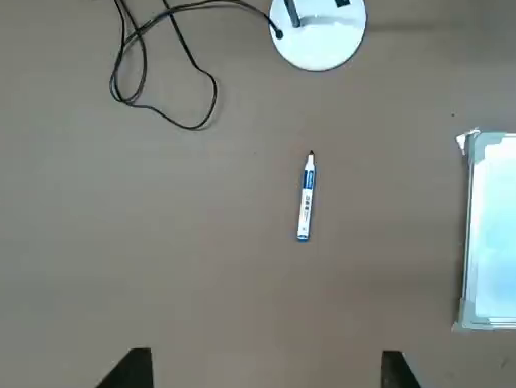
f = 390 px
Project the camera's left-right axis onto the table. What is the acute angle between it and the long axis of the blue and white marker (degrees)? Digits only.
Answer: 85
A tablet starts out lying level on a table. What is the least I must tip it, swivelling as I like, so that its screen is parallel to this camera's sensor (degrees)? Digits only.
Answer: 7
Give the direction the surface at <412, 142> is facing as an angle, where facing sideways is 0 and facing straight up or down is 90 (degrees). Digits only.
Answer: 90
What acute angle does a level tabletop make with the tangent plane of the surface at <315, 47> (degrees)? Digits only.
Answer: 6
